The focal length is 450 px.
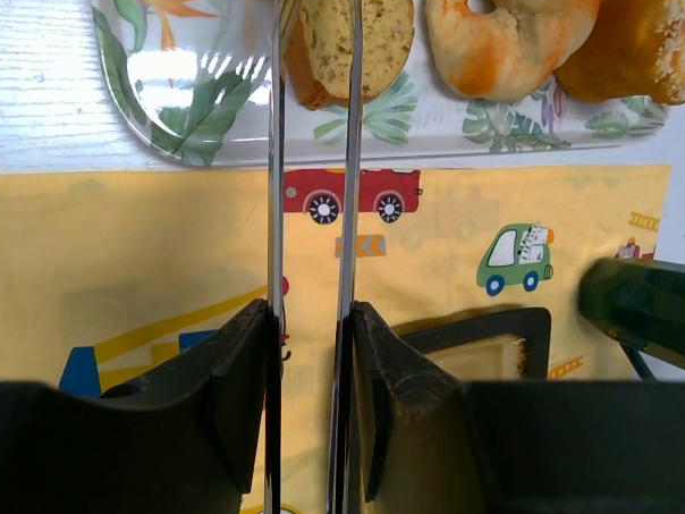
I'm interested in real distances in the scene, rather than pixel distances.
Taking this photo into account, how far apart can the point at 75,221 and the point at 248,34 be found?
12.8 cm

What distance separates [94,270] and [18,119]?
0.247ft

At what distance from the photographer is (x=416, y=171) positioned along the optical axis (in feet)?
0.981

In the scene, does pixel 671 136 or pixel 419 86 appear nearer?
pixel 419 86

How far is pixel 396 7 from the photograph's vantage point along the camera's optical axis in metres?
0.236

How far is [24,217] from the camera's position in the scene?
0.653 feet

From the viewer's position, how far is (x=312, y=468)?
12.21 inches

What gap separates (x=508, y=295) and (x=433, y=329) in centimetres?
10.1

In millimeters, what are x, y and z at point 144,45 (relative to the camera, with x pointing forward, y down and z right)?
(206, -100, -93)

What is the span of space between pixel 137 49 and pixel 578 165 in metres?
0.341

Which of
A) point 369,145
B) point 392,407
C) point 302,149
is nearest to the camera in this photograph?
point 392,407

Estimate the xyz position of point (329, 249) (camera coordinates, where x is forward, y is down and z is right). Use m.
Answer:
(0.279, -0.005, -0.008)

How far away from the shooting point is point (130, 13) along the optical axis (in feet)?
0.658

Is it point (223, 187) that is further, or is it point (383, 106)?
point (383, 106)

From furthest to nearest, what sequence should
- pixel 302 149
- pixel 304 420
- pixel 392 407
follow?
pixel 304 420 > pixel 302 149 > pixel 392 407

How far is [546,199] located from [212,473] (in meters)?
0.354

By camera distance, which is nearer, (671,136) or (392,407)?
(392,407)

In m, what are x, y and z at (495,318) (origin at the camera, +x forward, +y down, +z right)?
(0.332, 0.045, 0.113)

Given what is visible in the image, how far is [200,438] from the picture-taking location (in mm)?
71

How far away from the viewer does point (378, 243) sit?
0.973 ft

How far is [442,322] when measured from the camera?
13.40 inches

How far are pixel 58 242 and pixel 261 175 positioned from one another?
10.7 cm

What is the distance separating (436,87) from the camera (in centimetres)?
28.8
